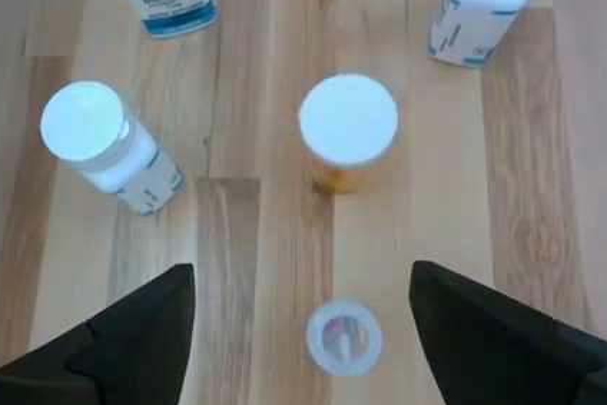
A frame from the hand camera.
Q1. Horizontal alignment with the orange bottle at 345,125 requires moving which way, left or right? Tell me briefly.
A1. To bring the tool in line with the orange bottle at 345,125, nudge it right.

